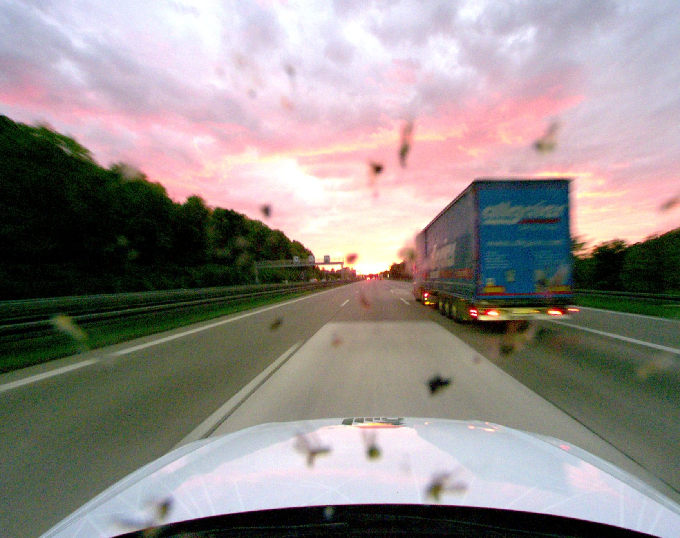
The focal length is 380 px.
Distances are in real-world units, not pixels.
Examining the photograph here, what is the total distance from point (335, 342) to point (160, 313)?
22.9 feet

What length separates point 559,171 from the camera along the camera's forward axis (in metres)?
8.39

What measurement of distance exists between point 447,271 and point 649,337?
6183 millimetres

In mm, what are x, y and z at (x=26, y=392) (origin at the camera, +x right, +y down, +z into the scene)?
(-4240, 1668, 5506)

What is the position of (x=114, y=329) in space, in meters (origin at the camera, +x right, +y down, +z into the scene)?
(-6.11, 1.63, 10.88)

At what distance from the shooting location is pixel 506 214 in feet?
27.9

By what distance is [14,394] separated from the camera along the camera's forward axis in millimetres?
5447

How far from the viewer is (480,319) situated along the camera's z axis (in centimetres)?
1073

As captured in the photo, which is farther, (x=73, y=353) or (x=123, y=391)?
(x=73, y=353)

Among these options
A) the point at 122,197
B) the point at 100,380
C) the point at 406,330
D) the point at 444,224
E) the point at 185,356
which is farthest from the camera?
the point at 122,197

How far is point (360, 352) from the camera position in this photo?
7556 mm

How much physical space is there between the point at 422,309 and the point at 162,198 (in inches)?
2605

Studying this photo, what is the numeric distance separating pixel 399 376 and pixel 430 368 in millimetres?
797

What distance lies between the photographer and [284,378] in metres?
5.73

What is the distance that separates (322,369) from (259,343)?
10.5 feet

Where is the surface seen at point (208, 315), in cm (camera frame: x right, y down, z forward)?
(-507, 182, 1534)

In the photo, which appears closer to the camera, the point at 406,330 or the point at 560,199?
the point at 560,199

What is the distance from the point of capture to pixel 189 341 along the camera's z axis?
9635mm

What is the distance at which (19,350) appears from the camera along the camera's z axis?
815 centimetres

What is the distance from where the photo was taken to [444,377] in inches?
214

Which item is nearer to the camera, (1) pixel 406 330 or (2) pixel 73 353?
(2) pixel 73 353

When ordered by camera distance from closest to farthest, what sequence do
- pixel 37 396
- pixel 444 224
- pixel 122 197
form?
pixel 37 396 → pixel 444 224 → pixel 122 197

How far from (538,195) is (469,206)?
2.10 metres
